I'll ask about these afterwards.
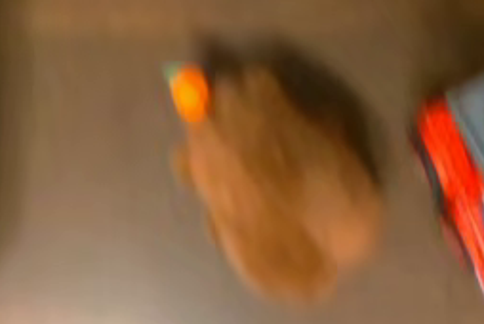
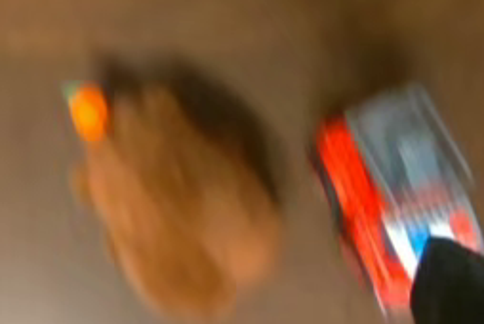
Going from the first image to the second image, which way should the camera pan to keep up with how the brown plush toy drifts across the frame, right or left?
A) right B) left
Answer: B) left
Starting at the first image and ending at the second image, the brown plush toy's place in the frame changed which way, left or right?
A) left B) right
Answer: A) left
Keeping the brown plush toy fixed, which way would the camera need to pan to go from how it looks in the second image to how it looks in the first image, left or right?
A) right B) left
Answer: B) left
